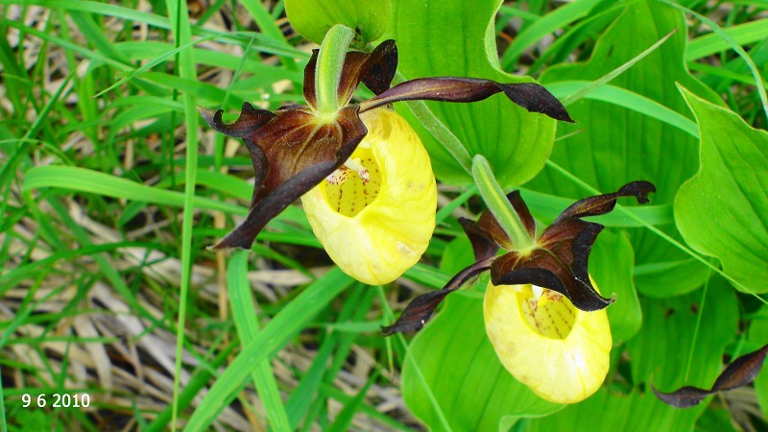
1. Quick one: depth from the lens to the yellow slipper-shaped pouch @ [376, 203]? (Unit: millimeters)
194
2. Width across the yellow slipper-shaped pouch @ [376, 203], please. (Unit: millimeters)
25
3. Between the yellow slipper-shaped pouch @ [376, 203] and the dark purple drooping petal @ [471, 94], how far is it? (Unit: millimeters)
31
